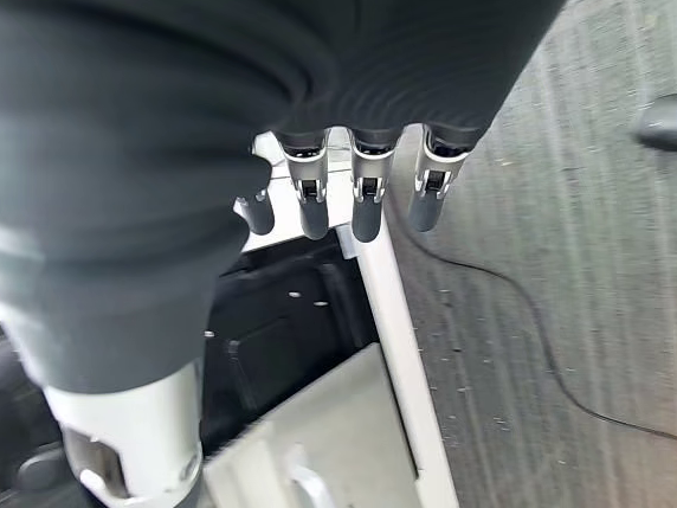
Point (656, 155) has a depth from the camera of 531 millimeters.
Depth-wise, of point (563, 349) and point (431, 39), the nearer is point (431, 39).
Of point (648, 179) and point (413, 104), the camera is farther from point (648, 179).
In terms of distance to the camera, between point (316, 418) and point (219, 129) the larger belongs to point (316, 418).
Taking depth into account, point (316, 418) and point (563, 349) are 552 millimeters apart.
